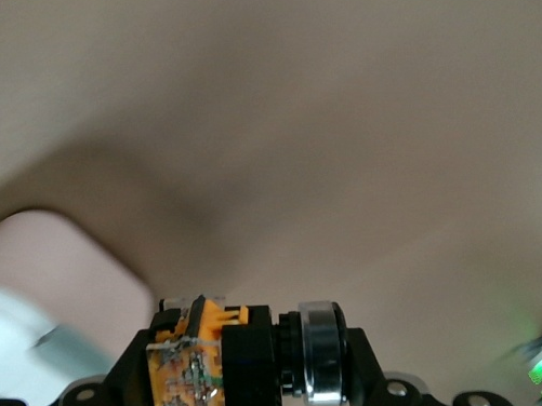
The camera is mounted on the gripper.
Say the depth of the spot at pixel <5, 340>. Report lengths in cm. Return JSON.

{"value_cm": 32.9}

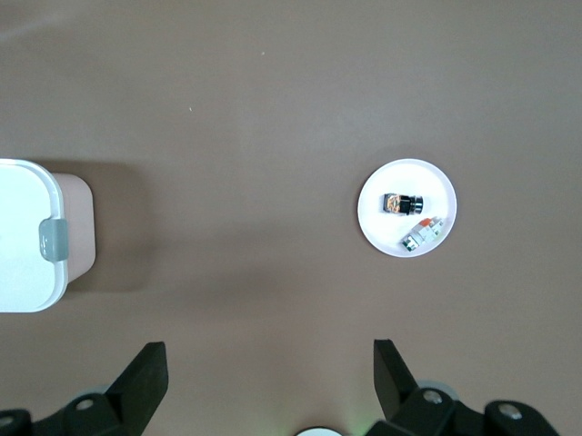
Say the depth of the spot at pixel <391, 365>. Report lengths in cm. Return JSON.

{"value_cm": 12.5}

